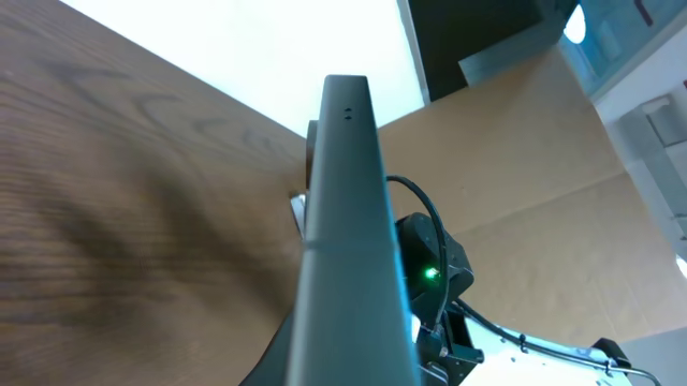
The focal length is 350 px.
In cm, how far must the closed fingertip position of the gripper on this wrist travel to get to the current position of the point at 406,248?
16.7

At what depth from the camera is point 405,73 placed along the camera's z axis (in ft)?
2.967

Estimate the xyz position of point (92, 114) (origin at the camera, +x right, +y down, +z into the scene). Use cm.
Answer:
(-27.3, -8.6, 37.2)

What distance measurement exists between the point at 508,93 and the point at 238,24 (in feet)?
2.726

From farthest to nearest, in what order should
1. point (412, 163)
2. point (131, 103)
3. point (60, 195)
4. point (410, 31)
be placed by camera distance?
1. point (412, 163)
2. point (410, 31)
3. point (131, 103)
4. point (60, 195)

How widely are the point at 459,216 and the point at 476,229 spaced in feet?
0.202

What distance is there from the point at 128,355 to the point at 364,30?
0.628m

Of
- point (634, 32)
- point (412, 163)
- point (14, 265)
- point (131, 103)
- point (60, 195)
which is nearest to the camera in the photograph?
point (14, 265)

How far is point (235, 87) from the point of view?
0.676 m

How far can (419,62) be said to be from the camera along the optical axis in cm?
87.6

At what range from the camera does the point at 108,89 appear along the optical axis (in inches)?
15.97

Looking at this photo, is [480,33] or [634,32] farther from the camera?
[634,32]

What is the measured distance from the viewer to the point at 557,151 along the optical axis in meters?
0.984

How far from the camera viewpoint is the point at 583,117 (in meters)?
0.968

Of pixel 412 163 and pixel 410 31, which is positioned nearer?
pixel 410 31

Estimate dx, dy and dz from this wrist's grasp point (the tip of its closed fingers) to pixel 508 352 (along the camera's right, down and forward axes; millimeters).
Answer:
(152, 114, 227)

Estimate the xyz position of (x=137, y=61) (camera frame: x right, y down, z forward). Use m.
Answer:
(-0.286, -0.181, 0.474)

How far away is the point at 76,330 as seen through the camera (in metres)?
0.277

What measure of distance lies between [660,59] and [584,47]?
1350mm

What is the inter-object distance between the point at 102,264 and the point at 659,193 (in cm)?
387.2

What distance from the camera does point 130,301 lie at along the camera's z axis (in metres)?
0.329

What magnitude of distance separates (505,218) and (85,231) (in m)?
0.997

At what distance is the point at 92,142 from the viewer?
1.176ft

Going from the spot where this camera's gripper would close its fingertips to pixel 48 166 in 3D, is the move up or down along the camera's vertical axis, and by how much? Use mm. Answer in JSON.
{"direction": "up", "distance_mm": 58}

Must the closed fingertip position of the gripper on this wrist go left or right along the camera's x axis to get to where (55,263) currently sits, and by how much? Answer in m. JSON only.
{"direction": "left", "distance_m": 0.237}

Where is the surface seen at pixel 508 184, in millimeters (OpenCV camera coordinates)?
(477, -25, 1023)

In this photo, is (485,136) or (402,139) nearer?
(485,136)
